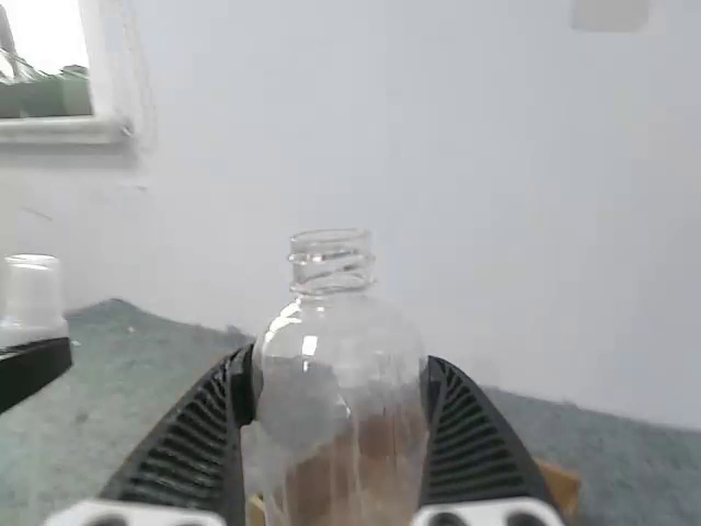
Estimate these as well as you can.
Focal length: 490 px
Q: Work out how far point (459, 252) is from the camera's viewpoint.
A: 52.4 cm
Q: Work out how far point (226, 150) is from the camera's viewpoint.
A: 61.7 cm
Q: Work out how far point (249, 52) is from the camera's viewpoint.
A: 55.3 cm
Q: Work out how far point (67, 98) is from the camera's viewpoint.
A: 69.5 cm
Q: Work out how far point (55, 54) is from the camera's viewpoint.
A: 69.5 cm
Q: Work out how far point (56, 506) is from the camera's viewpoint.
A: 40.0 cm
